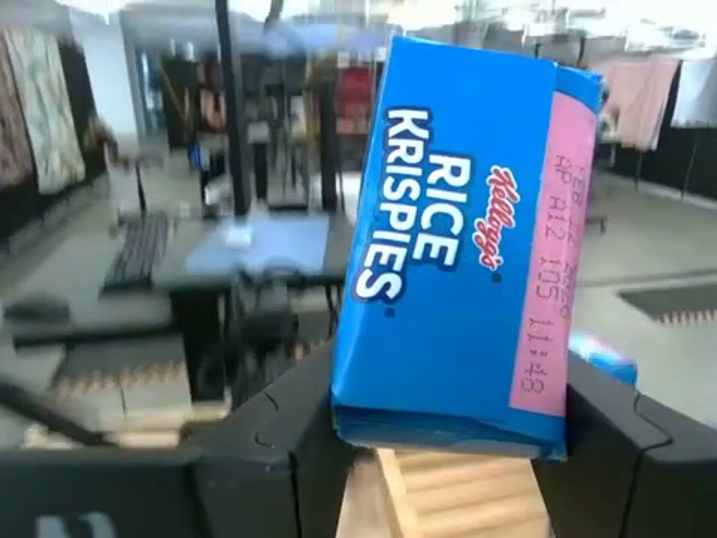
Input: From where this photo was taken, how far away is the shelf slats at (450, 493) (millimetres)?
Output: 429 millimetres
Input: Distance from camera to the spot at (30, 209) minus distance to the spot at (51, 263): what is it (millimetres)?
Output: 2241 millimetres
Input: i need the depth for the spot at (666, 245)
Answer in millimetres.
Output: 3987 millimetres
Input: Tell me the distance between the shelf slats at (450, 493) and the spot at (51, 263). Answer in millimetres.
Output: 1133 millimetres
